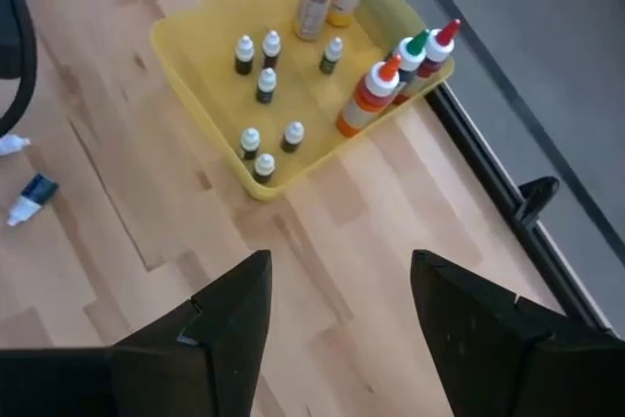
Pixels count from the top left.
<question>is it lined up with the tray seen at (206, 86) within 50 mm or not
Reply YES or NO.</question>
<answer>NO</answer>
<question>In the direction the gripper is pointing, how far off is the tray seen at (206, 86)?</question>
<answer>around 317 mm</answer>
